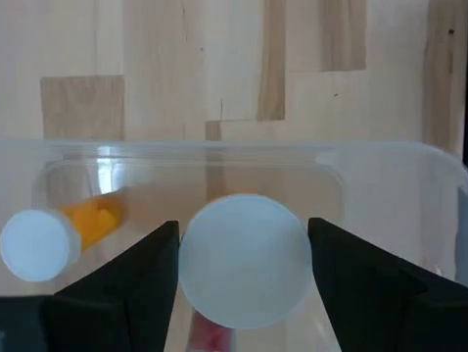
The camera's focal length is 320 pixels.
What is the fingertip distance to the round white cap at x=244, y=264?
1.2 cm
